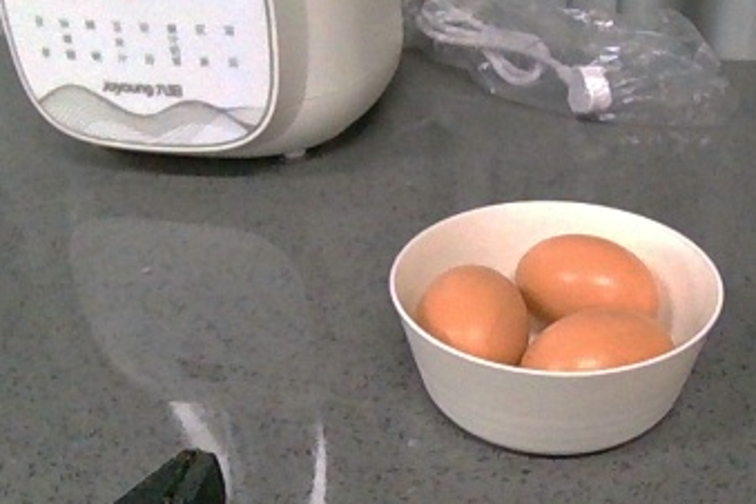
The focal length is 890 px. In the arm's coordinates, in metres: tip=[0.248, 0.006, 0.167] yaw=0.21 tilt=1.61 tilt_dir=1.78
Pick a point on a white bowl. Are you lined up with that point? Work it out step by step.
White bowl: pixel (549, 400)
Where the gripper would land if it went straight down: below the image
Error right in the image ≈ 0.007 m
Error up in the image ≈ 0.155 m
Image right, in the arm's axes = (cos(yaw), sin(yaw)) = (cos(0.21), sin(0.21)) = (0.978, 0.208)
Image up, in the arm's axes = (-sin(yaw), cos(yaw)) = (-0.208, 0.978)
Move = error right × image right + error up × image up = 0.007 × (0.978, 0.208) + 0.155 × (-0.208, 0.978) = (-0.025, 0.153) m
Goal = tip + move = (0.248, 0.006) + (-0.025, 0.153) = (0.223, 0.159) m
Distance to move = √((-0.025)² + 0.153²) = 0.155 m
Lined up (within 0.02 m)? 0.155 ≥ 0.02, so no
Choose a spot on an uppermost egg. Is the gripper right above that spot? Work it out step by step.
Uppermost egg: pixel (587, 273)
Where the gripper would land if it went straight down: below the image
Error right in the image ≈ 0.026 m
Error up in the image ≈ 0.227 m
Image right, in the arm's axes = (cos(yaw), sin(yaw)) = (cos(0.21), sin(0.21)) = (0.978, 0.208)
Image up, in the arm's axes = (-sin(yaw), cos(yaw)) = (-0.208, 0.978)
Move = error right × image right + error up × image up = 0.026 × (0.978, 0.208) + 0.227 × (-0.208, 0.978) = (-0.022, 0.227) m
Goal = tip + move = (0.248, 0.006) + (-0.022, 0.227) = (0.226, 0.233) m
Distance to move = √((-0.022)² + 0.227²) = 0.228 m
Lined up (within 0.02 m)? 0.228 ≥ 0.02, so no
